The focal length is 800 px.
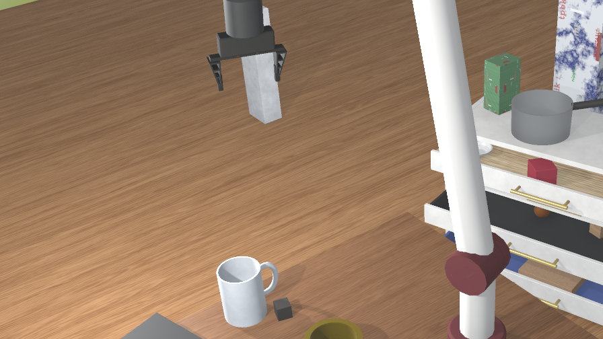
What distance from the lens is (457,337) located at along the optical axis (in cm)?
129.2

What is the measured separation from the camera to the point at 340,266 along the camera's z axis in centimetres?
153.6

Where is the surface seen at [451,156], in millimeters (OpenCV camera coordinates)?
(213, -19, 1136)

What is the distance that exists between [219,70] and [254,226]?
1.53m

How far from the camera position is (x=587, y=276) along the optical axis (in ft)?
6.99

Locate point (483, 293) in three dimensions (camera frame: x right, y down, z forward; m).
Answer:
(0.280, 0.191, 1.233)

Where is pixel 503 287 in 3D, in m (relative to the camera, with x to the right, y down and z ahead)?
(0.362, 0.212, 1.437)

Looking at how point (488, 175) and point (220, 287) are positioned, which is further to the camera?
point (488, 175)

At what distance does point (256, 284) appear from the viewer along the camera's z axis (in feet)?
4.54

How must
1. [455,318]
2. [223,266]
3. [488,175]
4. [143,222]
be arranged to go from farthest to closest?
[143,222]
[488,175]
[223,266]
[455,318]

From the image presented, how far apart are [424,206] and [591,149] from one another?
497 mm

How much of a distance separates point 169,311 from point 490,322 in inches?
55.73

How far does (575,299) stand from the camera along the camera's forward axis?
2.24 metres

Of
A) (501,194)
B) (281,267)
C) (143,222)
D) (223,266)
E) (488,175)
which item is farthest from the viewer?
(143,222)

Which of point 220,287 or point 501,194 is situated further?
point 501,194

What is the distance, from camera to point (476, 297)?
1.24 metres

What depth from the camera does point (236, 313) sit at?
4.596ft

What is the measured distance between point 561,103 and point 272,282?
1.27 m

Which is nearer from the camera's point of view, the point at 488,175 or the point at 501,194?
the point at 488,175

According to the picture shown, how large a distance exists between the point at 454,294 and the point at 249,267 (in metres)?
0.37

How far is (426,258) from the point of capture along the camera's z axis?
153.1 centimetres

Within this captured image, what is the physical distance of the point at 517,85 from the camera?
2441mm

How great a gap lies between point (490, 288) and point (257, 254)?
4.987ft
